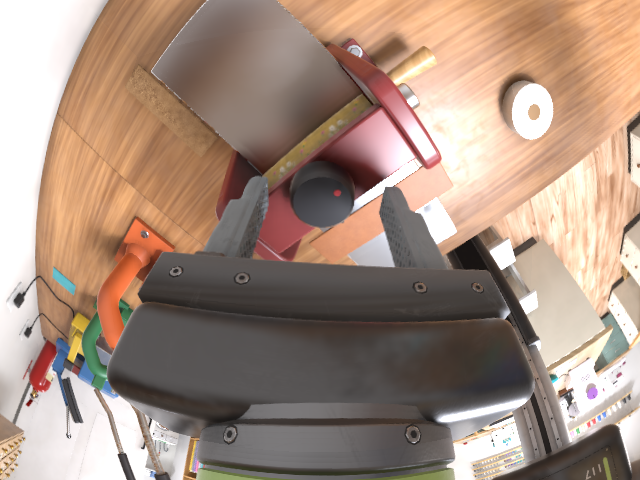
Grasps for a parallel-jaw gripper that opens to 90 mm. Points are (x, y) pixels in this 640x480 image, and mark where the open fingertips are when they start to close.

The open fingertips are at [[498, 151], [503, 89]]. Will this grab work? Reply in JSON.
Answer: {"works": false, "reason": "slips"}

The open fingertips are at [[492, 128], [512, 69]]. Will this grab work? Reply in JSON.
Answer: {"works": false, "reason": "slips"}

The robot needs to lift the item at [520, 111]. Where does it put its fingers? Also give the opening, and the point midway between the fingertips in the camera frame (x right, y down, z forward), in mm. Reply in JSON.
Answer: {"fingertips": [[516, 136], [532, 78]], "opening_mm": 90, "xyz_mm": [283, -182, 265]}

